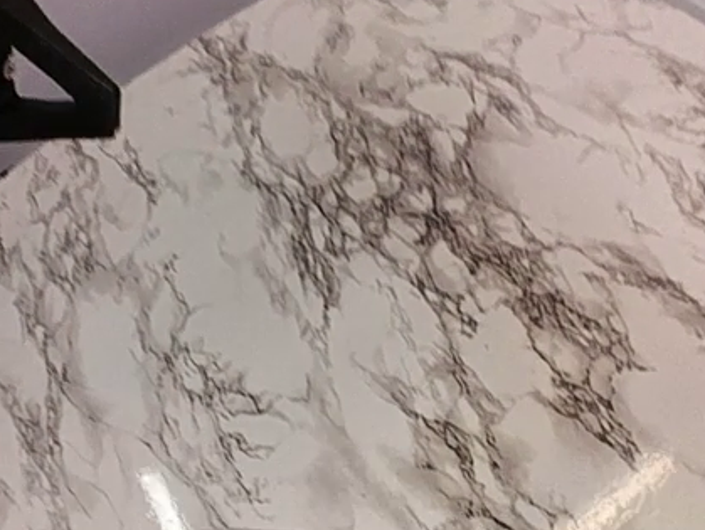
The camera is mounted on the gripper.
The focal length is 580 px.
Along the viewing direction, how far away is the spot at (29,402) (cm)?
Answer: 38.4 cm
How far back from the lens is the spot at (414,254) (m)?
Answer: 0.371 m
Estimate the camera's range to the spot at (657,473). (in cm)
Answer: 26.9 cm
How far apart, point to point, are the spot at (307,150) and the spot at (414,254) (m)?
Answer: 0.130 m
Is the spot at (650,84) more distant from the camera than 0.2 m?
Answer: yes
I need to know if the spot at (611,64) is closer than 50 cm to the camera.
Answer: yes
